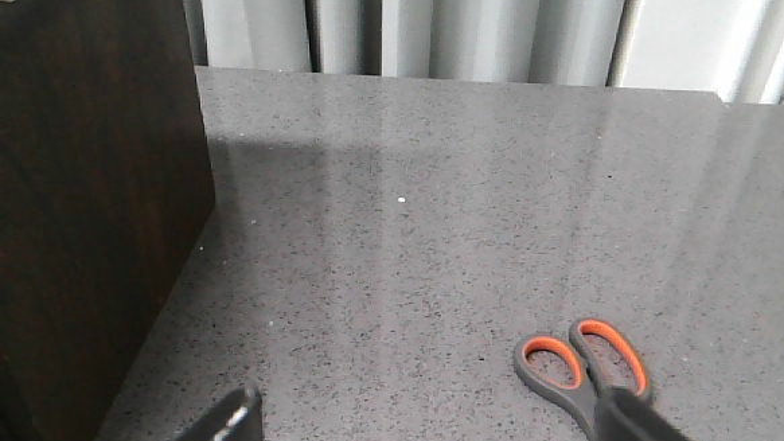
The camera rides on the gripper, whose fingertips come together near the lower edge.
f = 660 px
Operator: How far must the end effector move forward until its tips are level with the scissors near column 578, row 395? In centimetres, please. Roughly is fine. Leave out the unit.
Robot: 22
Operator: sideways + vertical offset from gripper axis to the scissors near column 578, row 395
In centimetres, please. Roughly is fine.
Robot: 8 to the right, 14 down
